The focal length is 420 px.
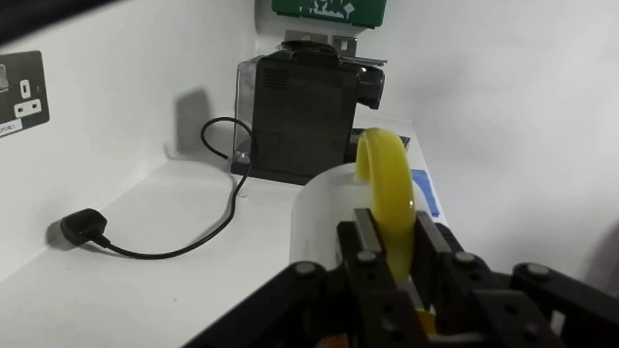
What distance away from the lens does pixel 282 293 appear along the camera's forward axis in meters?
0.109

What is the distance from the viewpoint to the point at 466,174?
150.6cm

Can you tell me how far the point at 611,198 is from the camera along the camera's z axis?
1.459 m

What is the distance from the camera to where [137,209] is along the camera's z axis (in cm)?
67.9

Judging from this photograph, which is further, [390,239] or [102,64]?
[102,64]

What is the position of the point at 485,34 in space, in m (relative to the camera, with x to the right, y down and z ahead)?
(0.548, -0.433, 1.337)

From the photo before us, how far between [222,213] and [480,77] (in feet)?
3.415

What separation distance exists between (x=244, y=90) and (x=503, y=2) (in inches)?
36.73

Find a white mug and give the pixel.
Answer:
[317,218]

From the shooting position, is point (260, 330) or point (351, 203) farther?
point (351, 203)

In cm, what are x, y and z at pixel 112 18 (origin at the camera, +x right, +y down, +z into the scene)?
(-29.1, -23.0, 63.3)

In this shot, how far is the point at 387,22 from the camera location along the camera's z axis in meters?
1.371

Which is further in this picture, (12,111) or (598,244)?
(598,244)

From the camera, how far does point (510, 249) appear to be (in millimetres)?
1586

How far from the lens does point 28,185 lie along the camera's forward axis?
1.679 ft

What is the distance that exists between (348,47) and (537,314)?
140.2 centimetres

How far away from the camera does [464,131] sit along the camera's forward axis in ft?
4.765

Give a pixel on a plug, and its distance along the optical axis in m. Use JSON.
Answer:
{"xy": [83, 226], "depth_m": 0.548}

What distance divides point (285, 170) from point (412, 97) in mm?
745
